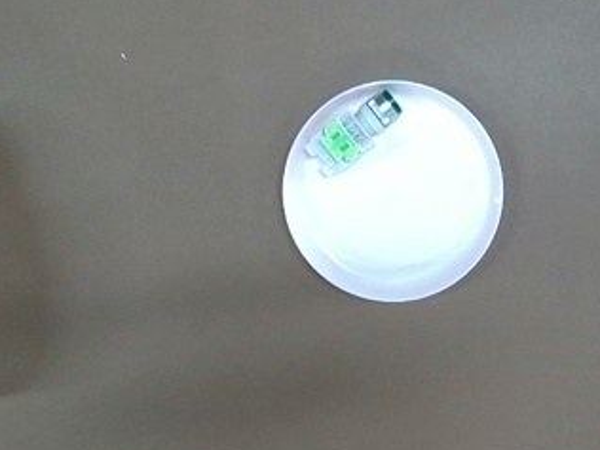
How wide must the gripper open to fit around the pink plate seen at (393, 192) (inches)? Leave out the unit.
7.4

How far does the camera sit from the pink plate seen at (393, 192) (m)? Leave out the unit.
0.631

